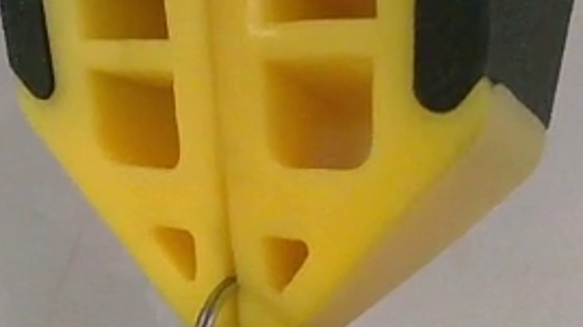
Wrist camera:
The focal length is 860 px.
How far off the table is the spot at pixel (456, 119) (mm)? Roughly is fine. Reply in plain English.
Measured up from the table, the spot at pixel (456, 119) is at 162 millimetres.
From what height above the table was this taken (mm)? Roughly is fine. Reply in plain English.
The lens's height over the table is 213 millimetres.
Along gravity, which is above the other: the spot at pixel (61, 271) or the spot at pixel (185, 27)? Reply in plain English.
The one that's higher is the spot at pixel (185, 27).
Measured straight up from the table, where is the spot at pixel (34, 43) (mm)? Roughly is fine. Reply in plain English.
Relative to the table, the height of the spot at pixel (34, 43) is 146 millimetres.
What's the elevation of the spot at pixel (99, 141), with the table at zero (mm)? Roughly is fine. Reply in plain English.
The spot at pixel (99, 141) is 141 millimetres above the table.
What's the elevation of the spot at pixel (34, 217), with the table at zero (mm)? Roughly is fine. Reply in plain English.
Measured up from the table, the spot at pixel (34, 217) is at 0 millimetres.
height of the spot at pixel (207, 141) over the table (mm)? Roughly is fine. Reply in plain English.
Measured up from the table, the spot at pixel (207, 141) is at 148 millimetres.
